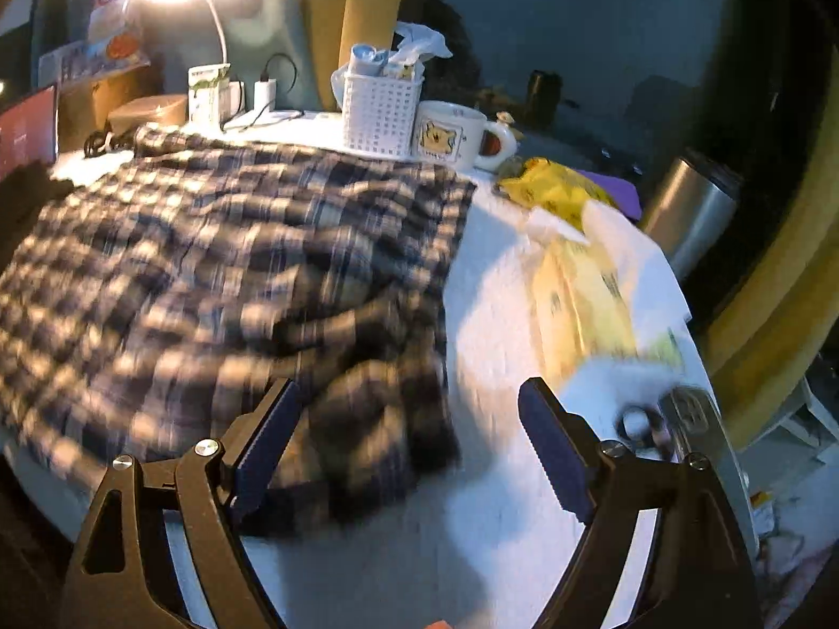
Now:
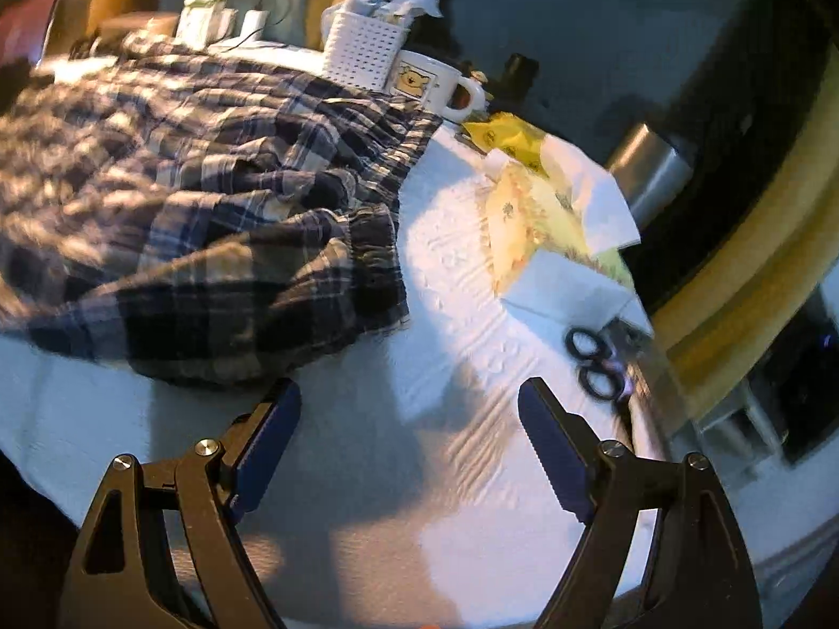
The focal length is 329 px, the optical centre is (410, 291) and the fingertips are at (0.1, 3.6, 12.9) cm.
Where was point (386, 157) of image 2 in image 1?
[425, 257]
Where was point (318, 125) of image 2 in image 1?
[348, 248]
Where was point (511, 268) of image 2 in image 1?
[560, 372]
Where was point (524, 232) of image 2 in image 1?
[571, 336]
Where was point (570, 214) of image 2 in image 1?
[617, 301]
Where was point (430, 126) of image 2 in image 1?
[465, 199]
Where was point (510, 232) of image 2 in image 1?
[559, 330]
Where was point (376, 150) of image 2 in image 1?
[413, 251]
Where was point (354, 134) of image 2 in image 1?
[388, 238]
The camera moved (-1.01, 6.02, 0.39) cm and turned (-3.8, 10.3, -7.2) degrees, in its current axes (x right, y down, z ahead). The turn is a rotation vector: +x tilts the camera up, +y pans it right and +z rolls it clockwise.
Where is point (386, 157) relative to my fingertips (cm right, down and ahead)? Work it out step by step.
Match in image 1: (425, 257)
Lens distortion: too large to triangulate
Depth ~ 24.2 cm
Right of the camera ~ -1.8 cm
Down from the camera ~ -10.5 cm
From the fingertips = (right, down, depth) - fingertips = (-1.8, -10.5, 24.2) - (0.1, 3.6, 12.9) = (-1.9, -14.1, 11.3) cm
If I closed now, would that point be between the fingertips? no
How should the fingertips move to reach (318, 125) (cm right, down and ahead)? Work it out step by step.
Match in image 1: (348, 248)
Lens distortion: too large to triangulate
Depth ~ 19.7 cm
Right of the camera ~ -6.2 cm
Down from the camera ~ -11.3 cm
From the fingertips = (right, down, depth) - fingertips = (-6.2, -11.3, 19.7) - (0.1, 3.6, 12.9) = (-6.3, -14.9, 6.8) cm
If I closed now, would that point be between the fingertips? no
